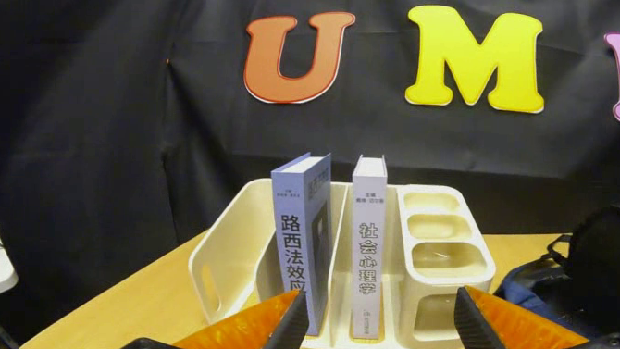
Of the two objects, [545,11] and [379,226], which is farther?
[545,11]

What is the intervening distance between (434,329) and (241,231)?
0.306 metres

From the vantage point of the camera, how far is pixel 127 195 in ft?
2.498

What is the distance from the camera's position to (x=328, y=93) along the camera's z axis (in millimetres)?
682

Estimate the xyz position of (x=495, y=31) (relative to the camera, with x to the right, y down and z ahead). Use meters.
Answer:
(0.419, -0.401, 0.518)

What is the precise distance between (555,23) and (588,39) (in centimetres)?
10.9

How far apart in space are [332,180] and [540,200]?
52.9 centimetres

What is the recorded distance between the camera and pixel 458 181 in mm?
612

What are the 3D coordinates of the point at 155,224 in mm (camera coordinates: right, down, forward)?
(-503, 173, 829)

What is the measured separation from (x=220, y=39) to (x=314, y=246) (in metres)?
0.739

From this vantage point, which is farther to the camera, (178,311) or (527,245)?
(527,245)

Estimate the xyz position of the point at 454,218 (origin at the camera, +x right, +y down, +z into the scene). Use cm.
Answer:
(19.2, 6.8, 35.4)

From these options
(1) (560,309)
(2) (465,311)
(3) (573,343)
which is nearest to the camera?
(3) (573,343)

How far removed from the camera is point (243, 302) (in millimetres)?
390

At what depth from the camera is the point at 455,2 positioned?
21.24 inches

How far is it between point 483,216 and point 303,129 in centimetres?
50.7

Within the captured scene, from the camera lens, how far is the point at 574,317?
232 mm

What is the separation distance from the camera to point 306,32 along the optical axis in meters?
0.681

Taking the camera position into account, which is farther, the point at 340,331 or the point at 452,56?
the point at 452,56

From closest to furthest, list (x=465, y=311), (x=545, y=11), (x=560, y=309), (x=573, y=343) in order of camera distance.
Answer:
(x=573, y=343) < (x=465, y=311) < (x=560, y=309) < (x=545, y=11)

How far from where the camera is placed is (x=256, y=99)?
73.9 centimetres

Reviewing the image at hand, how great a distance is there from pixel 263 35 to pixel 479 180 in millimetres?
704

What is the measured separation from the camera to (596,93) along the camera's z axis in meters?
0.437
